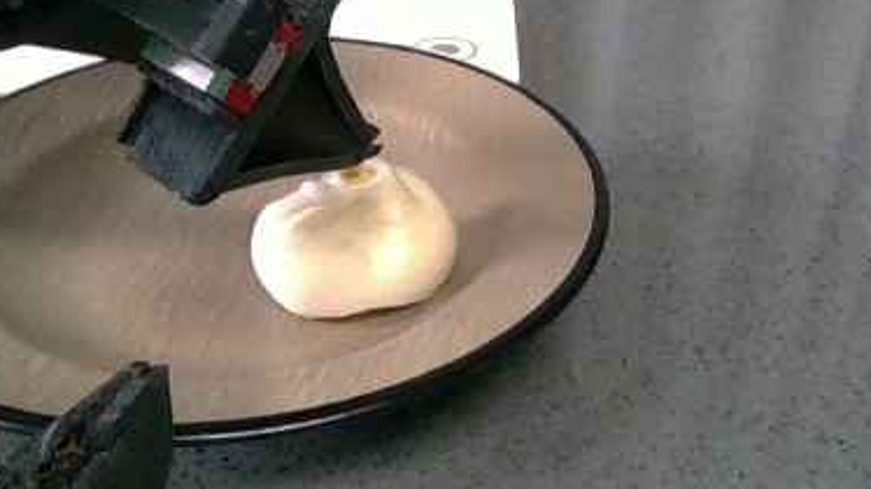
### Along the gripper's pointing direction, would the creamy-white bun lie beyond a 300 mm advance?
no

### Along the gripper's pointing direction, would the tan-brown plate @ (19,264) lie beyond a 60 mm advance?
yes

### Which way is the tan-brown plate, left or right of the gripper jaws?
left

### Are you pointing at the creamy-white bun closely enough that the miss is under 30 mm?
no

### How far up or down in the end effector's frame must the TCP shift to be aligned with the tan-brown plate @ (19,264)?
down: 92 mm

